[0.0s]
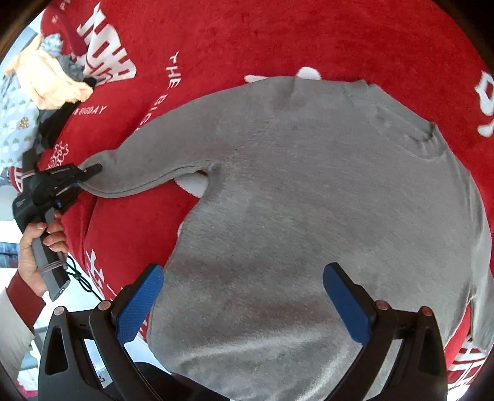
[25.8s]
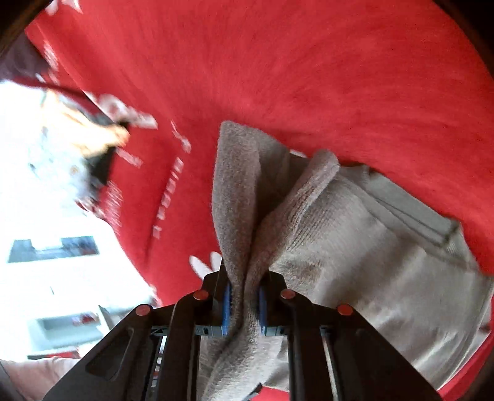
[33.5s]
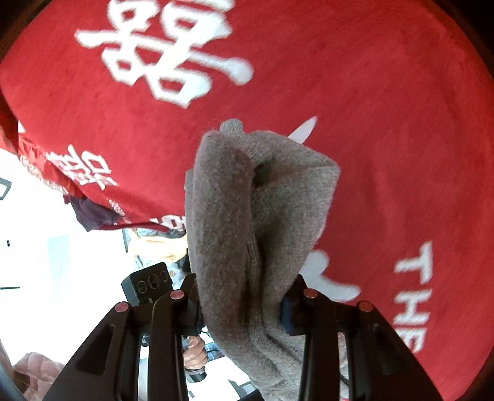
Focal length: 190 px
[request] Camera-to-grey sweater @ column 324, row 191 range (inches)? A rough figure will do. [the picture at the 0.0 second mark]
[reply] Depth: 7 inches.
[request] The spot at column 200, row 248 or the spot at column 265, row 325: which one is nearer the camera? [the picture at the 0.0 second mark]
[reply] The spot at column 265, row 325, I think.
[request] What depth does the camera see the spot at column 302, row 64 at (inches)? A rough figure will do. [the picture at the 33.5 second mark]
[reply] I'd say 6 inches.
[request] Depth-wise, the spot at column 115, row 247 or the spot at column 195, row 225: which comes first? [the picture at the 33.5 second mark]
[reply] Should be the spot at column 195, row 225.
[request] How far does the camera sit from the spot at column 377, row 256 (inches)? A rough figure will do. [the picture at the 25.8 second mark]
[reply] Somewhere near 6 inches.
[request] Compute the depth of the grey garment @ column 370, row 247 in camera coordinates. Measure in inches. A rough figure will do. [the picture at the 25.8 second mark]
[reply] I'd estimate 6 inches.
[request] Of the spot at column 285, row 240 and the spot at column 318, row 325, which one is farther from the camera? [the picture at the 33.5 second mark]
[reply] Farther: the spot at column 285, row 240
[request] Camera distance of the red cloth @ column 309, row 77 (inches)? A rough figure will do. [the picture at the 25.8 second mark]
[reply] Somewhere near 3 inches.
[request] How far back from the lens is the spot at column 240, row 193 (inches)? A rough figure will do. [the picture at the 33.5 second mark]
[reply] 3 inches or so.
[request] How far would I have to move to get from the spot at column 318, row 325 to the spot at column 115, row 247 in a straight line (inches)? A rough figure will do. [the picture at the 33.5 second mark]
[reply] 149 inches
